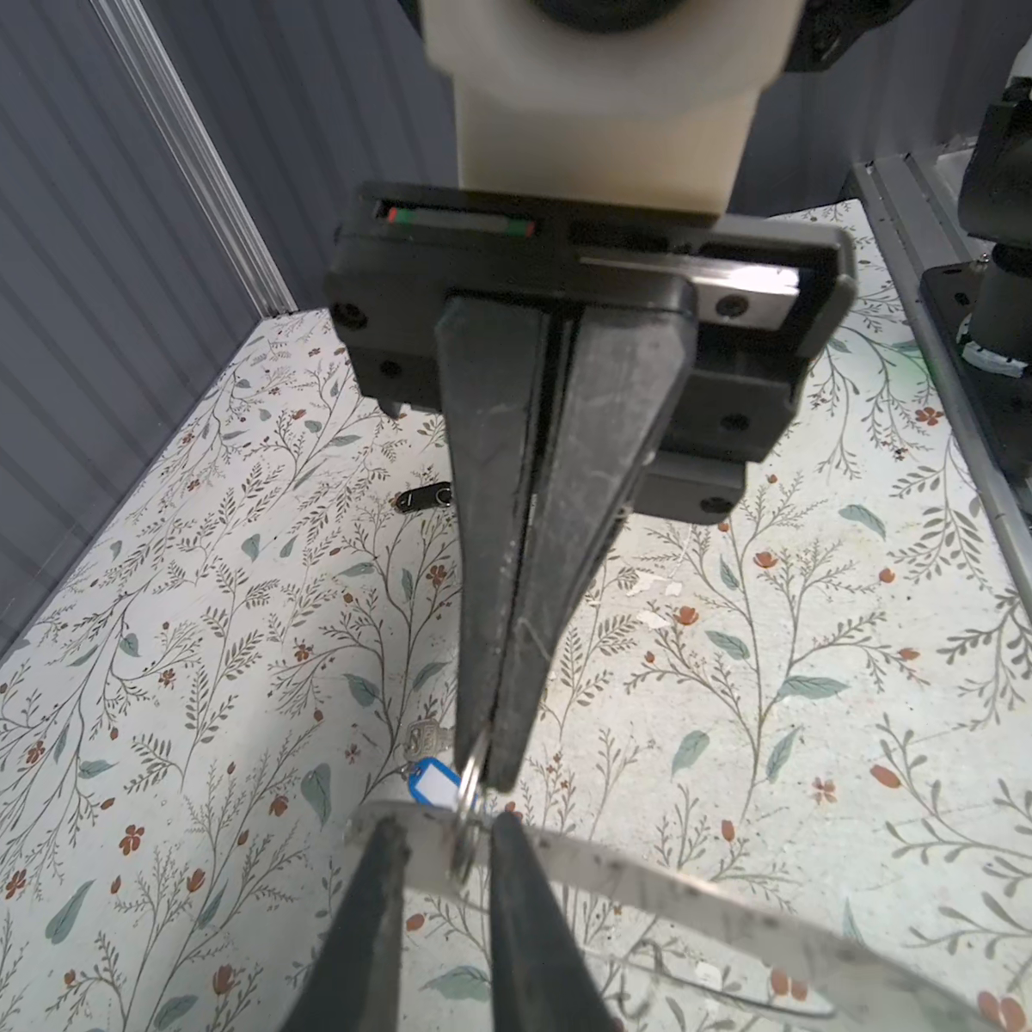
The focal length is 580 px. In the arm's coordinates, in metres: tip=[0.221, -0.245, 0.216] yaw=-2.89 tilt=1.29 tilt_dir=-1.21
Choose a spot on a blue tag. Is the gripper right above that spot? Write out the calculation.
Blue tag: at (431, 784)
Spot straight below the gripper: (621, 1028)
Error right in the image ≈ -0.078 m
Error up in the image ≈ 0.099 m
Image right, in the arm's axes = (cos(yaw), sin(yaw)) = (cos(-2.89), sin(-2.89)) = (-0.969, -0.249)
Image up, in the arm's axes = (-sin(yaw), cos(yaw)) = (0.249, -0.969)
Move = error right × image right + error up × image up = -0.078 × (-0.969, -0.249) + 0.099 × (0.249, -0.969) = (0.100, -0.077) m
New position = tip + move = (0.221, -0.245) + (0.100, -0.077) = (0.321, -0.322) m
Distance to move = √(0.100² + (-0.077)²) = 0.126 m
Lined up (within 0.02 m)? 0.126 ≥ 0.02, so no
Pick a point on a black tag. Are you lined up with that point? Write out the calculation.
Black tag: at (422, 496)
Spot straight below the gripper: (621, 1028)
Error right in the image ≈ -0.083 m
Error up in the image ≈ 0.312 m
Image right, in the arm's axes = (cos(yaw), sin(yaw)) = (cos(-2.89), sin(-2.89)) = (-0.969, -0.249)
Image up, in the arm's axes = (-sin(yaw), cos(yaw)) = (0.249, -0.969)
Move = error right × image right + error up × image up = -0.083 × (-0.969, -0.249) + 0.312 × (0.249, -0.969) = (0.158, -0.282) m
New position = tip + move = (0.221, -0.245) + (0.158, -0.282) = (0.379, -0.527) m
Distance to move = √(0.158² + (-0.282)²) = 0.323 m
Lined up (within 0.02 m)? 0.323 ≥ 0.02, so no
